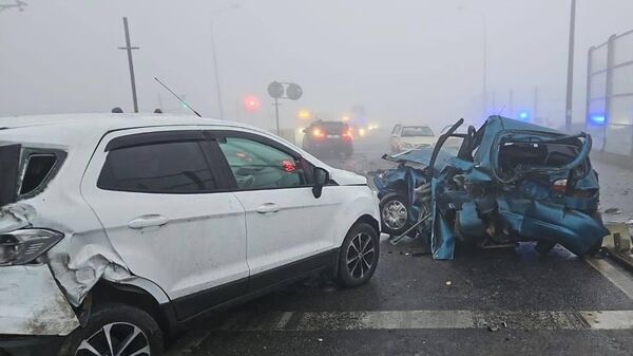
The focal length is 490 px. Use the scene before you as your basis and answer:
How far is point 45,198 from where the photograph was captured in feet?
8.83

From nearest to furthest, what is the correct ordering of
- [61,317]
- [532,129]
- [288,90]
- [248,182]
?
[61,317]
[248,182]
[532,129]
[288,90]

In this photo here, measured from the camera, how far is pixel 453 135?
21.9 feet

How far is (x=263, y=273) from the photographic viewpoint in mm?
3818

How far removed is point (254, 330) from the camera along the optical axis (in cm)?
398

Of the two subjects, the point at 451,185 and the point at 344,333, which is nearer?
the point at 344,333

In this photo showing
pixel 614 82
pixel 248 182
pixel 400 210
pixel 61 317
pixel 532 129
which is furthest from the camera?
pixel 614 82

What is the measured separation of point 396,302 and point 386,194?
2882 mm

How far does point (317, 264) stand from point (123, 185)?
6.32 ft

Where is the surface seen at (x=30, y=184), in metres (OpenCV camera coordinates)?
(-1.59, 0.04, 2.74)

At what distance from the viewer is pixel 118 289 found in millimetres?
2953

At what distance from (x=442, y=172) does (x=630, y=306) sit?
7.74 feet

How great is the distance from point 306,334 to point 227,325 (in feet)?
2.26

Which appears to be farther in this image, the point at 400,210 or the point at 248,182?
the point at 400,210

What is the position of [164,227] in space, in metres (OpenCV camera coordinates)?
(-0.96, 0.31, 3.11)

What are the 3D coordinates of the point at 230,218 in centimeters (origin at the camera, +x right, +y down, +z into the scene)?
(-62, 29, 353)

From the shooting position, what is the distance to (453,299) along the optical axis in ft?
14.9

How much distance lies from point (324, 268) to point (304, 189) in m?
0.79

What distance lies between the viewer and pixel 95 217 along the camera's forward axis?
280 centimetres

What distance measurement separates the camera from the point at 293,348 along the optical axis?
3662mm

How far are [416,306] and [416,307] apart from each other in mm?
24

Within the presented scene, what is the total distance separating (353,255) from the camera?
15.9 ft
